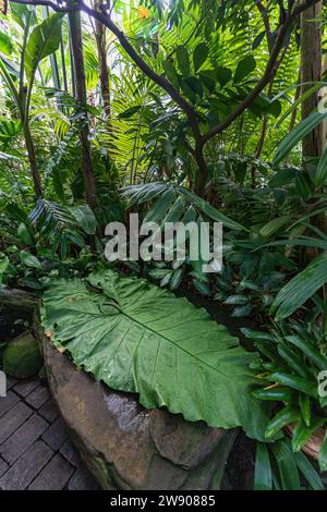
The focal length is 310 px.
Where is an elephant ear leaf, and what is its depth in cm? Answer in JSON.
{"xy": [154, 349], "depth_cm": 120.0}
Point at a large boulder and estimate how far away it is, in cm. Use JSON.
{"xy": [133, 435], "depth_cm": 101.9}
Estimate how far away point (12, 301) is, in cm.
157.3
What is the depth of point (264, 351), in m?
1.152
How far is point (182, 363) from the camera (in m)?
1.144
